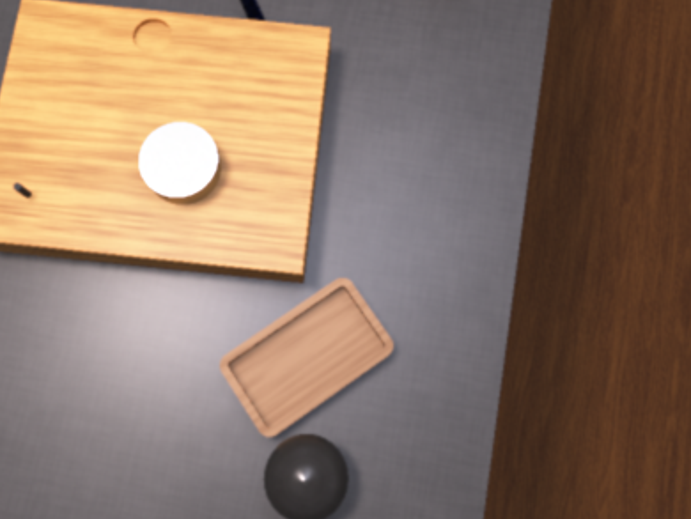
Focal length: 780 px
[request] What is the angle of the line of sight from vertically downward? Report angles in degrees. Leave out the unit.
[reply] 11
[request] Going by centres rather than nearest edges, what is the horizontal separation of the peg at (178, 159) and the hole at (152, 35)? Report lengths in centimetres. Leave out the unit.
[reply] 8.2
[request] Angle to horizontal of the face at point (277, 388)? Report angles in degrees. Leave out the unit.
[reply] 0
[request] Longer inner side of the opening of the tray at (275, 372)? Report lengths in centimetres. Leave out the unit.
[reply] 7.6
